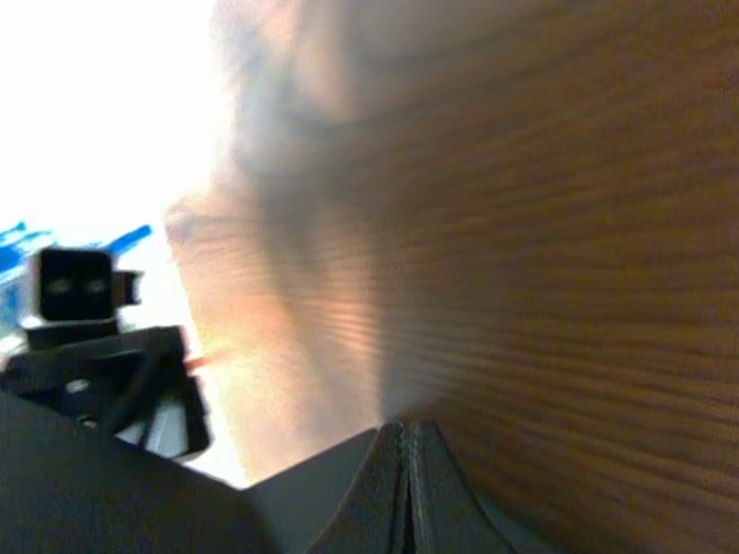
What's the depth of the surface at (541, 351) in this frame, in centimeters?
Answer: 16.0 cm
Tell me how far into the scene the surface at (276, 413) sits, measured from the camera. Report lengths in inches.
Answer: 20.7 in
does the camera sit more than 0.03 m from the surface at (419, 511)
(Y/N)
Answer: Y
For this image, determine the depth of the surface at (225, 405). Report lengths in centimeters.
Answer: 83.0 cm
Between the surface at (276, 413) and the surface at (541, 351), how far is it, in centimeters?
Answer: 41.2 cm
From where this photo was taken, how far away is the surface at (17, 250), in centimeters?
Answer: 102.6 cm
